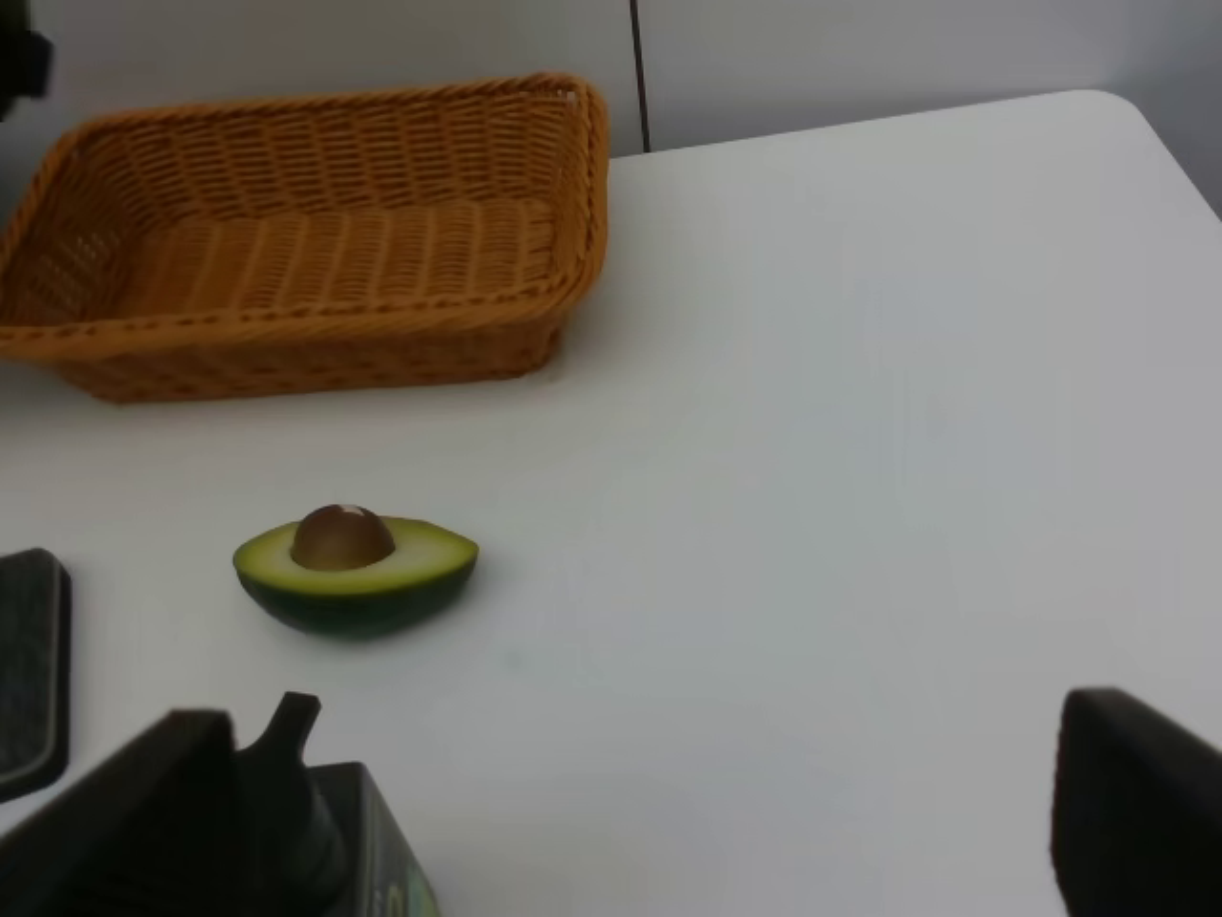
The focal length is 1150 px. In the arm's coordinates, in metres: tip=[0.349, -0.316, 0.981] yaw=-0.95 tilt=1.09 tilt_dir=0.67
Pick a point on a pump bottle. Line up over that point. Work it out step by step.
Pump bottle: pixel (327, 841)
Going straight down, the gripper lands: below the picture
Error right in the picture ≈ -0.087 m
Error up in the picture ≈ 0.057 m
Picture right, in the arm's axes = (cos(yaw), sin(yaw)) = (cos(-0.95), sin(-0.95)) = (0.582, -0.813)
Picture up, in the arm's axes = (-sin(yaw), cos(yaw)) = (0.813, 0.582)
Move = error right × picture right + error up × picture up = -0.087 × (0.582, -0.813) + 0.057 × (0.813, 0.582) = (-0.004, 0.104) m
New position = tip + move = (0.349, -0.316) + (-0.004, 0.104) = (0.345, -0.212) m
Length of the move = √((-0.004)² + 0.104²) = 0.104 m
Lined up before moving (within 0.02 m)? 0.104 ≥ 0.02, so no
